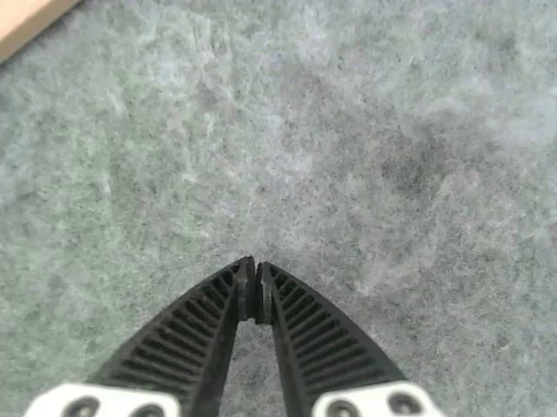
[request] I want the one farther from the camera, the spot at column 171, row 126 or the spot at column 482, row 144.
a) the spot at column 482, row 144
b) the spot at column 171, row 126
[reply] a)
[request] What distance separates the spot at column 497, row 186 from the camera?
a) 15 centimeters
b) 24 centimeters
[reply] a)
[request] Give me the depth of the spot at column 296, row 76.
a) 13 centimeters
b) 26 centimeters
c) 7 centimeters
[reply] a)
